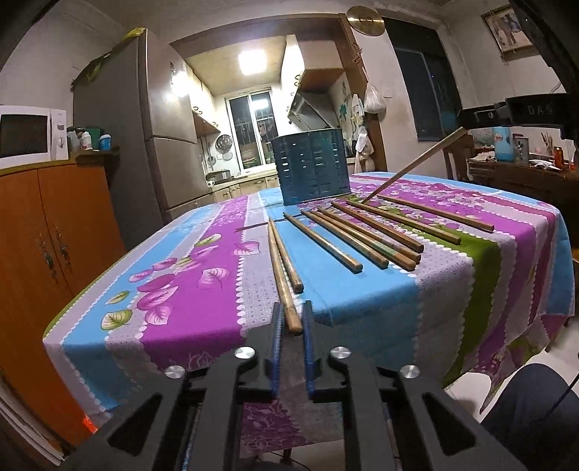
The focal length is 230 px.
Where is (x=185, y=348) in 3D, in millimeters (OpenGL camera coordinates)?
(-66, -71, -121)

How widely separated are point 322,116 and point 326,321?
256.9 cm

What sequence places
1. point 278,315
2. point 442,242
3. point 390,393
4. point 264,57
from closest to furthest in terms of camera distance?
point 390,393
point 278,315
point 442,242
point 264,57

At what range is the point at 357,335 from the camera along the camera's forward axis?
5.06 inches

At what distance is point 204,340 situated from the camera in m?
0.122

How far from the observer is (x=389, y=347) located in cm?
13.3

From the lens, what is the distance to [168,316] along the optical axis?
14.7 cm

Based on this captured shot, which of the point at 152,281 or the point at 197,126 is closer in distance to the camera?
the point at 152,281

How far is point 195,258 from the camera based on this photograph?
0.862 ft

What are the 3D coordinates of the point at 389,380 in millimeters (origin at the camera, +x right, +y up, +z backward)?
(36, -51, -63)

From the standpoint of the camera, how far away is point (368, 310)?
12.7cm

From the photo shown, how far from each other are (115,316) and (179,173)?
105.3cm

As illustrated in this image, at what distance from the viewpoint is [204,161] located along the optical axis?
3.338 m

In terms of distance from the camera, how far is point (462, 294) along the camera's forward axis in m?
0.133

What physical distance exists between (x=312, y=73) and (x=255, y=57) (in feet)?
3.658

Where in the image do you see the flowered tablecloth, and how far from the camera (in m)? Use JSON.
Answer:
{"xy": [180, 284], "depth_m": 0.198}

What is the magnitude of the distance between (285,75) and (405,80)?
166.1cm

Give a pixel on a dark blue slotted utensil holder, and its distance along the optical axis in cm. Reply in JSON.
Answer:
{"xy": [312, 166], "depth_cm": 43.8}

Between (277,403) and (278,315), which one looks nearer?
(278,315)
